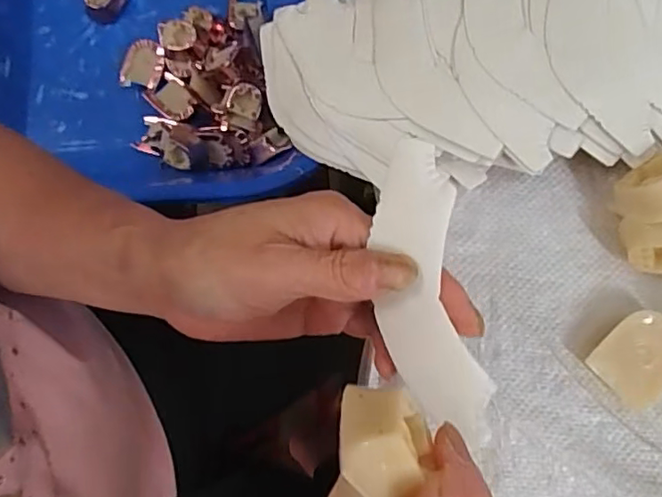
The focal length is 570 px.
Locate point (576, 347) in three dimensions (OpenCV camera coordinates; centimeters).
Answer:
(13.4, 5.4, 30.4)

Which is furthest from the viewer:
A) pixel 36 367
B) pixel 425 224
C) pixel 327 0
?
pixel 327 0

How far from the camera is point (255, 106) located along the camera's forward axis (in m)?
0.54

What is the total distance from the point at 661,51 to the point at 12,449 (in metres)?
0.36

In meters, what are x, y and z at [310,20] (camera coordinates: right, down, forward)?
(-0.012, -0.135, 0.340)

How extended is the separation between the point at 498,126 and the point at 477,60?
3.9 centimetres

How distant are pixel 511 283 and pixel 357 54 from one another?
156 mm

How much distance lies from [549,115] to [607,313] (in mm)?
114

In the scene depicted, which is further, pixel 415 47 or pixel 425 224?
pixel 415 47

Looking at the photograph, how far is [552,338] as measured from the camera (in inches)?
11.99

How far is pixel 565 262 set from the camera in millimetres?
314

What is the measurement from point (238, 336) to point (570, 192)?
0.667 ft

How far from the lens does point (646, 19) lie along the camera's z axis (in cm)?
29.5

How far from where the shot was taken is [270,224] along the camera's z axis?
0.22 m

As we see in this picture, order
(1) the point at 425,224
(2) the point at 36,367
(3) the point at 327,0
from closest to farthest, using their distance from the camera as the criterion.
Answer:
(1) the point at 425,224
(2) the point at 36,367
(3) the point at 327,0

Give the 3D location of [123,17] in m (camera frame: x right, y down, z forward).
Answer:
(-0.228, -0.254, 0.642)

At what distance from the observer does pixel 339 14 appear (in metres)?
0.34

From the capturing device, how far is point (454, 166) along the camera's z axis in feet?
1.03

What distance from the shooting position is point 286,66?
341mm

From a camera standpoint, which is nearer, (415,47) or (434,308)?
(434,308)

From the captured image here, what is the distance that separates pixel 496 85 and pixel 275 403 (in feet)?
0.81

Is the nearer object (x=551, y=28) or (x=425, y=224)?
(x=425, y=224)

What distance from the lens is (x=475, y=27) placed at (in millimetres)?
307
